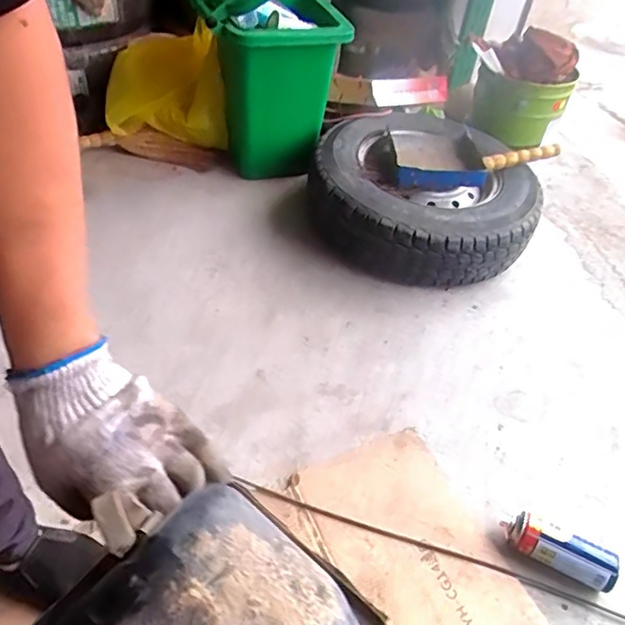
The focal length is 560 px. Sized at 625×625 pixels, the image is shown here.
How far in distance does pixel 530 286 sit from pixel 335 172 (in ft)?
1.932

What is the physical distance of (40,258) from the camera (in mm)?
364

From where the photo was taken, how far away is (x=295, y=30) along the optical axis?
1373 millimetres

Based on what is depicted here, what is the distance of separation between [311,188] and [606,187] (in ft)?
3.765

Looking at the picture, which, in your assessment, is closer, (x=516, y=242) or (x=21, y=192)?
(x=21, y=192)

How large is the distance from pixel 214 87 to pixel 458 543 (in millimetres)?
1336

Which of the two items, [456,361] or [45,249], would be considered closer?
[45,249]

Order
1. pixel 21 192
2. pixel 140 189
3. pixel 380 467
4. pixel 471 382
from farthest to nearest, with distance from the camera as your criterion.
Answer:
pixel 140 189 > pixel 471 382 > pixel 380 467 > pixel 21 192

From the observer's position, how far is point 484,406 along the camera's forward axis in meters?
1.169

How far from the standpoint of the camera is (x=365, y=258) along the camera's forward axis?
1451mm

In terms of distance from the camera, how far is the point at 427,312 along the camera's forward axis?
1.357 meters

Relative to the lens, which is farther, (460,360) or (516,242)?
(516,242)

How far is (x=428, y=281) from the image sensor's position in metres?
1.379

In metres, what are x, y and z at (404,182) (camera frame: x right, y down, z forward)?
(0.235, -0.332, 1.423)

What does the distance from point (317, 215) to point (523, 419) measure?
0.715 meters

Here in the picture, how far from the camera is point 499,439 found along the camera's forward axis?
1117 mm

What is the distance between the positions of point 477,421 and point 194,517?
2.986ft

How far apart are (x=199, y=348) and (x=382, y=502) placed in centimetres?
50.5

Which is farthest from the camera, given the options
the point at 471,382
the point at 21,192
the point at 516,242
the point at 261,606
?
the point at 516,242

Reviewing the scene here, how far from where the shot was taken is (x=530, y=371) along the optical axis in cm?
124.3

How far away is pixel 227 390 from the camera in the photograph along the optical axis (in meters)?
1.130

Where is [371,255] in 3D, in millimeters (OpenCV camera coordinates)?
(152, -146, 1431)

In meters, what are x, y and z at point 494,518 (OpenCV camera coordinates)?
(0.315, 0.356, 0.966)
